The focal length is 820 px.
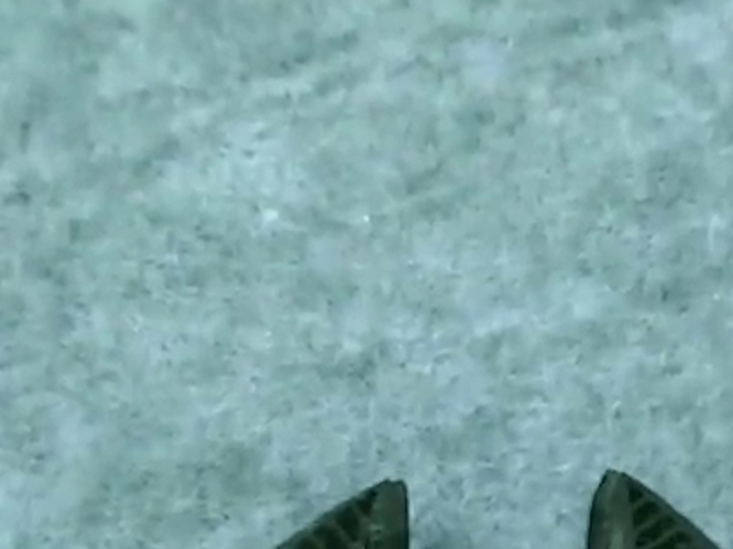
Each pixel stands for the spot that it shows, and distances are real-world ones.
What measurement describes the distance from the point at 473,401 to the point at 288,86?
57 millimetres

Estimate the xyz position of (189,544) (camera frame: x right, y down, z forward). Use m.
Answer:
(-0.028, 0.043, 0.134)

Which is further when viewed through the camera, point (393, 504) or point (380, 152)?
point (380, 152)

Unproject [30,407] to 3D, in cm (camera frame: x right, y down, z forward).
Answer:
(-5.3, 2.2, 14.0)

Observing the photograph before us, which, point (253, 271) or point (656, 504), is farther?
point (253, 271)

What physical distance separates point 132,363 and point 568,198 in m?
0.073

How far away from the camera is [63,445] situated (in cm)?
13.9

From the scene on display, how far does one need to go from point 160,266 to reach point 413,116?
0.046m

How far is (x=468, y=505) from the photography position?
0.414 ft

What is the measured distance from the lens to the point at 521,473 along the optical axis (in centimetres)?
12.5

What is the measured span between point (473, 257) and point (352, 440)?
0.034 m

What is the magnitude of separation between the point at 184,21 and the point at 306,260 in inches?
1.64

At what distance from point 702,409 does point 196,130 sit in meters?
0.090

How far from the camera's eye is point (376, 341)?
13.0 centimetres

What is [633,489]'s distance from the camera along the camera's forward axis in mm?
115

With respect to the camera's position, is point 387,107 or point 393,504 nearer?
point 393,504

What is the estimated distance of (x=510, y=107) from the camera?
127mm

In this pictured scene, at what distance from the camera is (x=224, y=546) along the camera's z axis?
5.24 inches

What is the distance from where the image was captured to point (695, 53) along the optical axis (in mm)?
122

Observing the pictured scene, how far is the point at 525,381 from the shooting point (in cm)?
12.5

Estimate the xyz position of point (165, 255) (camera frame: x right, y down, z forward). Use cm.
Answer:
(-3.1, -0.3, 13.7)
